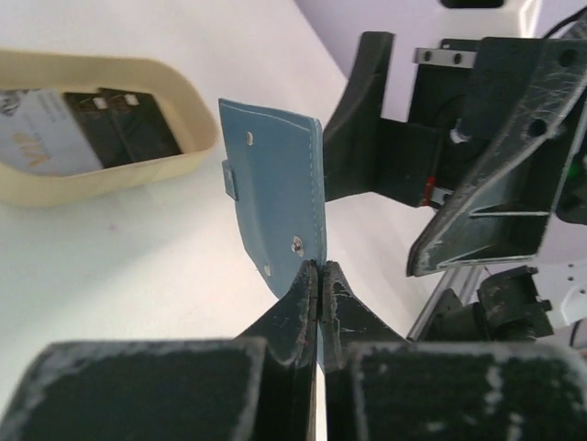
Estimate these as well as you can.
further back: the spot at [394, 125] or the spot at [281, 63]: spot at [281, 63]
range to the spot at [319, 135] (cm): 12.6
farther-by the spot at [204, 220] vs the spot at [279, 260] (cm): 20.4
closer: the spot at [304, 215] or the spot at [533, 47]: spot at [304, 215]
